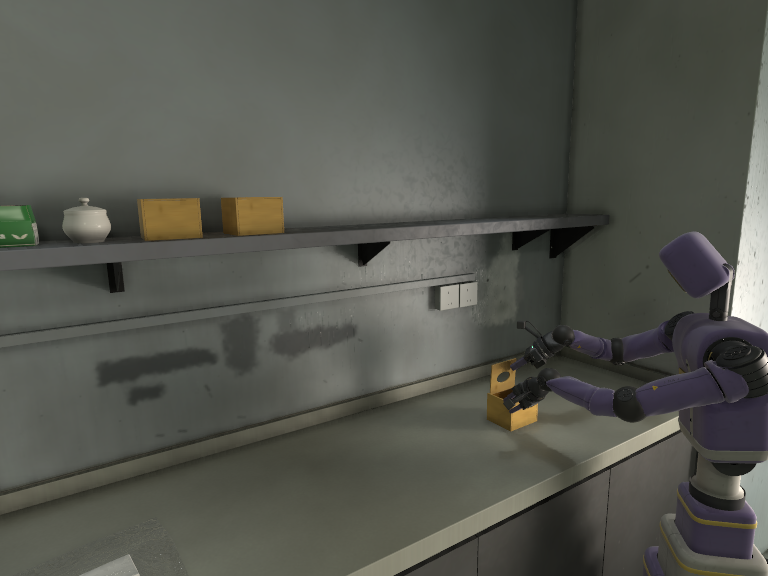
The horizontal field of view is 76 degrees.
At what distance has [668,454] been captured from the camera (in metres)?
1.628

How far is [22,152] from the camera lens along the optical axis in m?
1.068

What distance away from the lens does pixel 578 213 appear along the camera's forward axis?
2033 millimetres

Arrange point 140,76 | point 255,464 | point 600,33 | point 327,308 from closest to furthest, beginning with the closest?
point 140,76
point 255,464
point 327,308
point 600,33

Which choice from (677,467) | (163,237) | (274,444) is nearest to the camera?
(163,237)

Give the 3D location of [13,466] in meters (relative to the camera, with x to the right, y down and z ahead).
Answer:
(-0.856, 0.412, 1.144)

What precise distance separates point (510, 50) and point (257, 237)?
3.980ft

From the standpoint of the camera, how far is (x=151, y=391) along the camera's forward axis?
1285 mm

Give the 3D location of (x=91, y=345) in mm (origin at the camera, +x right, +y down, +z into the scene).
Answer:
(-705, 139, 1194)

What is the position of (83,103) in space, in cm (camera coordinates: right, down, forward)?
(-67.5, -41.5, 111.4)

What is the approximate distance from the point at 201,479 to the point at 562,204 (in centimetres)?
167.0

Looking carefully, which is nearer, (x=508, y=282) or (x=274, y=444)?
(x=274, y=444)

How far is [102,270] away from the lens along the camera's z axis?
3.881 feet

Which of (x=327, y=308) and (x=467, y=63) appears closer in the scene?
(x=327, y=308)

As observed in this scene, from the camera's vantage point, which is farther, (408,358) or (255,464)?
(408,358)

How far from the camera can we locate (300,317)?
4.870 ft

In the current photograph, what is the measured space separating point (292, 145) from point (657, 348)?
1194 mm

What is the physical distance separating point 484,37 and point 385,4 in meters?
0.408

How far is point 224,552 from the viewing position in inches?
39.46

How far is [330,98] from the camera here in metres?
1.433

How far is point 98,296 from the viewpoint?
118.7 cm

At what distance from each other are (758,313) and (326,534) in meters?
1.632

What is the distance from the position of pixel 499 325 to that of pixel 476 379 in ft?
0.767
